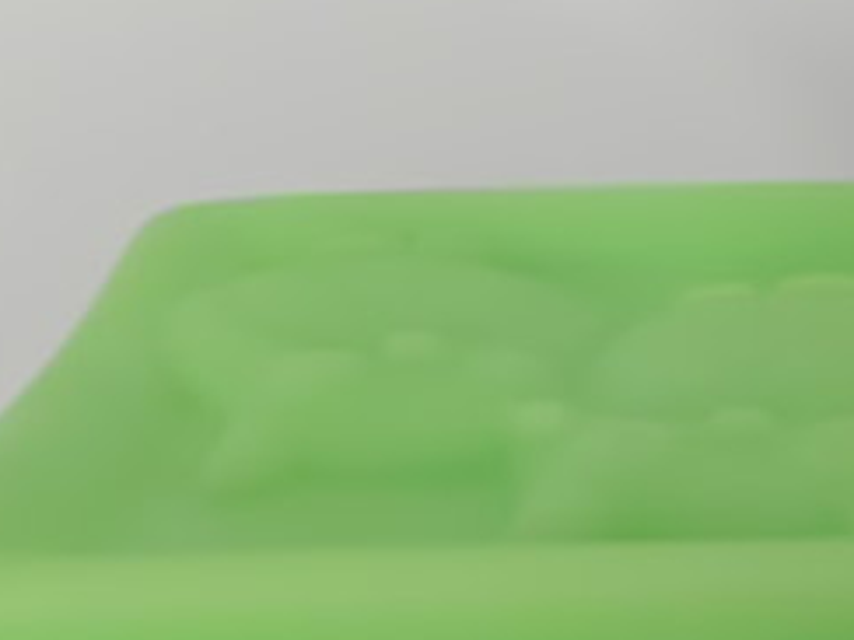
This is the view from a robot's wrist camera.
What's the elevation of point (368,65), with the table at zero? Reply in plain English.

Its height is 0.000 m.

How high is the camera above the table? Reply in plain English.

It's 0.251 m up.

